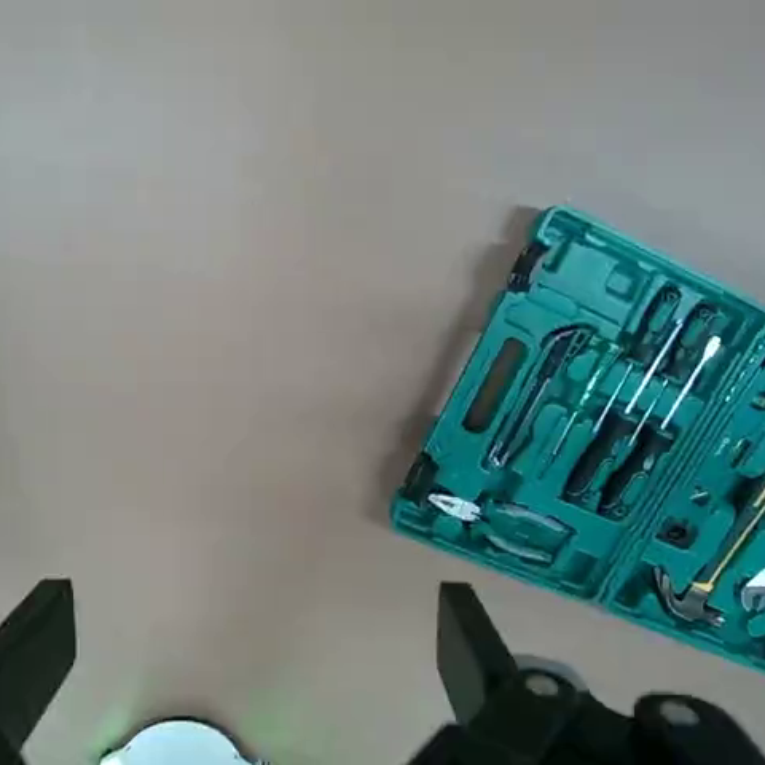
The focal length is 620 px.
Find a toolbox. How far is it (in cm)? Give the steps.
Location: (611, 455)
Edges: (586, 600), (710, 279)
Size in the image = √((710 − 586)² + (600 − 279)²) = 344 px
Actual size ≈ 35.9 cm
Depth = focal length × actual size / size in the image = 620 × 35.9 / 344 = 64.7 cm
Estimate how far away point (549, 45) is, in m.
0.558
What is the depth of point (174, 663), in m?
0.710
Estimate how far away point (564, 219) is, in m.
0.581
